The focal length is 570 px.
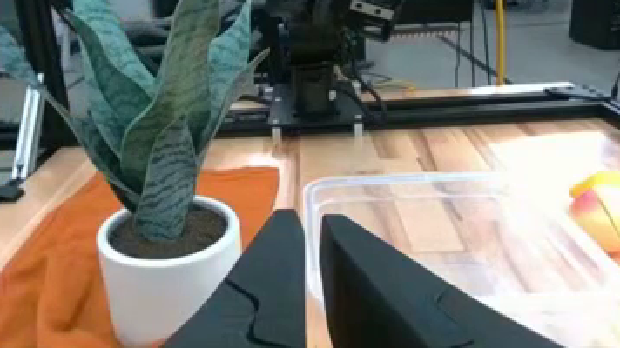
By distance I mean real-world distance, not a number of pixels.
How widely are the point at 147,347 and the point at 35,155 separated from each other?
427mm

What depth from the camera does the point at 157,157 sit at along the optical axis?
1.022 ft

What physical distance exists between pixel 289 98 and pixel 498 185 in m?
0.41

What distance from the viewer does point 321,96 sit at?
0.76m

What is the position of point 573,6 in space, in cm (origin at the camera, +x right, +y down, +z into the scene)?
(195.9, -126.5, 442.1)

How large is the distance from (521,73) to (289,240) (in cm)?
387.1

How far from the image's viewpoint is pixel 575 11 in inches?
173.46

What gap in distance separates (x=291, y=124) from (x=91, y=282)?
1.243 ft

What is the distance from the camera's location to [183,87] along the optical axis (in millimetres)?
295

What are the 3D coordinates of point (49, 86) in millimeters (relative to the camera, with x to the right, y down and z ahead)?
(-348, -117, 720)

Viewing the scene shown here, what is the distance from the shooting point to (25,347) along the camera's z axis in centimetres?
35.3

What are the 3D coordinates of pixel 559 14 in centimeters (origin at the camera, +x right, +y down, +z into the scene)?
(219.9, -142.2, 523.5)

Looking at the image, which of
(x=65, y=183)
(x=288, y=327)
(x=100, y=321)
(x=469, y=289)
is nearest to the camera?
(x=288, y=327)

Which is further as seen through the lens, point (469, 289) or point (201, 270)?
point (469, 289)

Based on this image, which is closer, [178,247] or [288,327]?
[288,327]

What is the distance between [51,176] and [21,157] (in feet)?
0.15

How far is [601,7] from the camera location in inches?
165.08

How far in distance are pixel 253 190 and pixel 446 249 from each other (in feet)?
0.68

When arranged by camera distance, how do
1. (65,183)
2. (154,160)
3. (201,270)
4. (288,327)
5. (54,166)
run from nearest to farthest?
(288,327) < (154,160) < (201,270) < (65,183) < (54,166)

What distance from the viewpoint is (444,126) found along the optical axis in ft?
2.52

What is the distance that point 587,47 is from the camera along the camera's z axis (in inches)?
169.30

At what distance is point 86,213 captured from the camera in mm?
554

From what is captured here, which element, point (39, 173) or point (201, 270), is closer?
point (201, 270)
